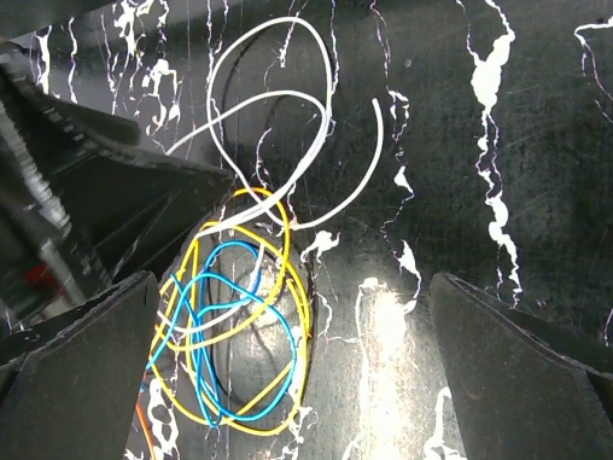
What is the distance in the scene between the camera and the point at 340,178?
21.5cm

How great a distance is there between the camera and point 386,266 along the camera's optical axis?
204mm

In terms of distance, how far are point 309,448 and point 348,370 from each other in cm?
4.5

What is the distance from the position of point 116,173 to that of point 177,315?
0.424ft

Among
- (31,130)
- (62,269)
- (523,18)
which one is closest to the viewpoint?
(31,130)

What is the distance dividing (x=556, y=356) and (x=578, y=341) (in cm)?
1.4

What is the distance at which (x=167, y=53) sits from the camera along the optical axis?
277mm

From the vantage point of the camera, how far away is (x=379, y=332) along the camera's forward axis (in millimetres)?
205

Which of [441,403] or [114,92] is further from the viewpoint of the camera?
[114,92]

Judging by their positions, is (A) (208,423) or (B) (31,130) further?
(A) (208,423)

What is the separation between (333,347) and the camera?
0.713ft

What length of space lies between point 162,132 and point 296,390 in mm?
166

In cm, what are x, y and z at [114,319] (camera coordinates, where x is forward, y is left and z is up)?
(11.4, 4.7, -2.2)

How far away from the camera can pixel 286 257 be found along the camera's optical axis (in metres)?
0.22

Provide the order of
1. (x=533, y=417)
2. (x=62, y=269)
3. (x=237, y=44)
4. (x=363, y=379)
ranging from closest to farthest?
(x=533, y=417) → (x=62, y=269) → (x=363, y=379) → (x=237, y=44)

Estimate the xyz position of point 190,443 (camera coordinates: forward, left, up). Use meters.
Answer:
(0.266, 0.066, -0.121)

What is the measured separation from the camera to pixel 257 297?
219 millimetres

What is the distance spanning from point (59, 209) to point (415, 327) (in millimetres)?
140

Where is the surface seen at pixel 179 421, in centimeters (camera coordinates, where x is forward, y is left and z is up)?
(27.1, 7.3, -11.0)

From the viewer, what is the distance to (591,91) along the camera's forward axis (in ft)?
0.54

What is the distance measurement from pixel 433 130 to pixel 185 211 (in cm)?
10.5

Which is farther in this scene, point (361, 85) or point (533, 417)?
point (361, 85)

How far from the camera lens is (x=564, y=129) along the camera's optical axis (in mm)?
168
